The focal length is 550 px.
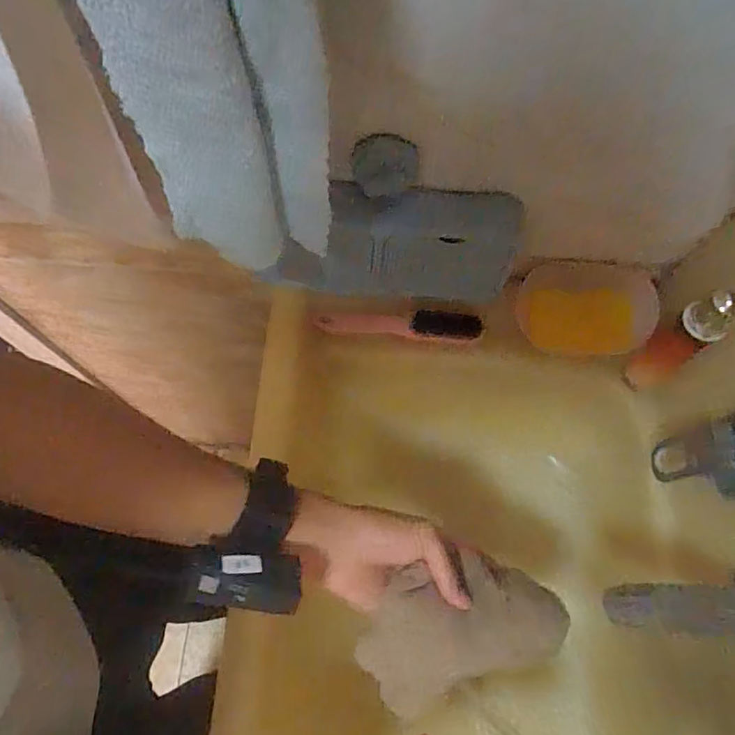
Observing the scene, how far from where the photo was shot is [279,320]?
0.57 m

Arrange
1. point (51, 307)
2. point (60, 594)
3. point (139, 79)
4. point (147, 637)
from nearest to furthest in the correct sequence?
1. point (139, 79)
2. point (60, 594)
3. point (147, 637)
4. point (51, 307)

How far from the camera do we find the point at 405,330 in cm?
60.0

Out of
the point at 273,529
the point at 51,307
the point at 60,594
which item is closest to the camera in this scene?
the point at 273,529

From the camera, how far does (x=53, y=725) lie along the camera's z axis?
1.203 feet

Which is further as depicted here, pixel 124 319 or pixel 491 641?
pixel 124 319

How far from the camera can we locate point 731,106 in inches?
15.56

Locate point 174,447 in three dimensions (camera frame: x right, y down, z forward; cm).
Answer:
(-13.0, 5.4, 36.8)

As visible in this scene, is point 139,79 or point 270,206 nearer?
point 139,79

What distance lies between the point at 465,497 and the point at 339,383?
0.689ft

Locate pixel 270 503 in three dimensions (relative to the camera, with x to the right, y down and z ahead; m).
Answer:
(-0.069, 0.096, 0.389)

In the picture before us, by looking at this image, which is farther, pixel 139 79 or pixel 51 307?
pixel 51 307

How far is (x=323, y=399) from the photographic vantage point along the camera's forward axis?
0.63 m

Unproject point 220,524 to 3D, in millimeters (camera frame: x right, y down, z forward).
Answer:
(-99, 106, 370)

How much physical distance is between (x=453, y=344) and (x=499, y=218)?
0.17 meters

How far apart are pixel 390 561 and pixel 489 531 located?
30.1 cm

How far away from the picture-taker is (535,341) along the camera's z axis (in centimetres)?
59.3

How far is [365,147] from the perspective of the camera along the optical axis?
1.457 feet

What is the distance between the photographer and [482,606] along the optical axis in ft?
1.37

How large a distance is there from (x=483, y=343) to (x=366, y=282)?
155mm

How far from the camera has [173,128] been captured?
1.079ft

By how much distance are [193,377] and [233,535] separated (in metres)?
0.60

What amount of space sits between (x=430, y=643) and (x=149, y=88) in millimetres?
412
